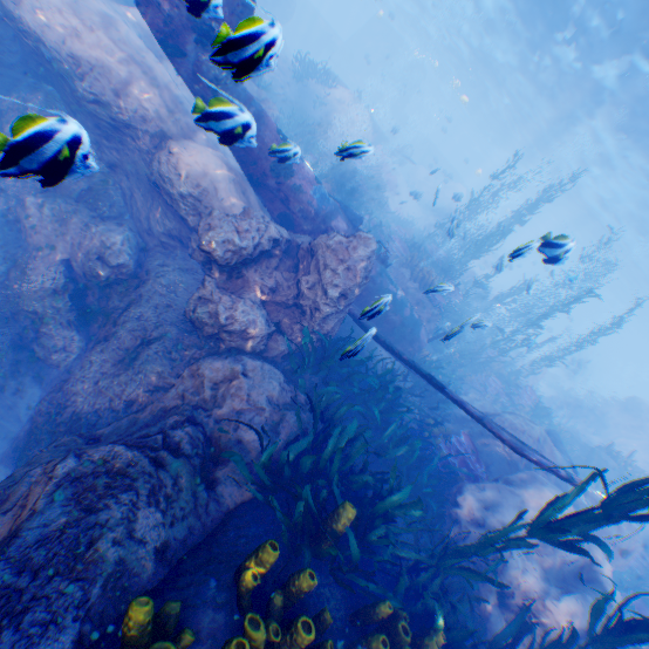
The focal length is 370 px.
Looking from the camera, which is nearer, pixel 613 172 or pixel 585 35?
pixel 585 35

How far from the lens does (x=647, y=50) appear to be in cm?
1514

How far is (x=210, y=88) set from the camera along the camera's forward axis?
22.2 ft

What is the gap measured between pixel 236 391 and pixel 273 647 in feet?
10.0

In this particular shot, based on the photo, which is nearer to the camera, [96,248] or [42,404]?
[42,404]

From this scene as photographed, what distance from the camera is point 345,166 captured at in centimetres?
2120

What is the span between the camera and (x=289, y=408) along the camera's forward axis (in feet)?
19.6

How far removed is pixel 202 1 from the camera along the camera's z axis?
2.81 metres

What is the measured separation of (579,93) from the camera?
2202 centimetres

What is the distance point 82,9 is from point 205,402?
8.93 metres

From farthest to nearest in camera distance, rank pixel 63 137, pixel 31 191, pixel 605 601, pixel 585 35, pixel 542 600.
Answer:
pixel 585 35 > pixel 31 191 > pixel 542 600 > pixel 605 601 > pixel 63 137

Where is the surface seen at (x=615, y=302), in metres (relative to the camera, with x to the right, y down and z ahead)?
(43.93, -3.45, 59.10)

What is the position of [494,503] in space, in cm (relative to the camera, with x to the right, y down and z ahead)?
(322, 338, 745)

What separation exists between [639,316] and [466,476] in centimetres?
5842

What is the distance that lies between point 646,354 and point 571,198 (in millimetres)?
47695

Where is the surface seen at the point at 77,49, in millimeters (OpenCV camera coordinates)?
(-5093, -5674, 7260)

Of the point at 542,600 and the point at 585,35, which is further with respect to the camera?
the point at 585,35

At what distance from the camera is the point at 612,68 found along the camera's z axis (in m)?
17.8

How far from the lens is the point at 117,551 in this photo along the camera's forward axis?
3.03m

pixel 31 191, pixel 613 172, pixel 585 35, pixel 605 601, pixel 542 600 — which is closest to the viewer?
pixel 605 601

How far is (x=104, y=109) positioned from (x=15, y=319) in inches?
209

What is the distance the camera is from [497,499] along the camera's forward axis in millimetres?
7466

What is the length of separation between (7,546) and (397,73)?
53.1m
